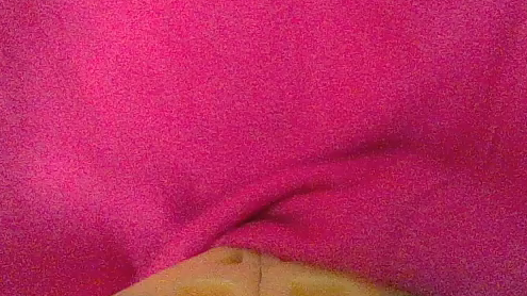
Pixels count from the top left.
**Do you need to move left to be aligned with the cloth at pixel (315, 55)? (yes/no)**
No.

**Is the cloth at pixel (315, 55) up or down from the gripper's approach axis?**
Up.

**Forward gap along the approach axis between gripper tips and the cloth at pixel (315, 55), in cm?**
0.8 centimeters.

